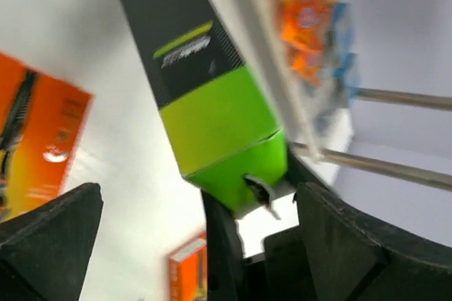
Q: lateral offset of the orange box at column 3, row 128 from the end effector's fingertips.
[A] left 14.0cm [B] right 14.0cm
A
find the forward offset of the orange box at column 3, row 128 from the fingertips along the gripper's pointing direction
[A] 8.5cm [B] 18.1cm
A
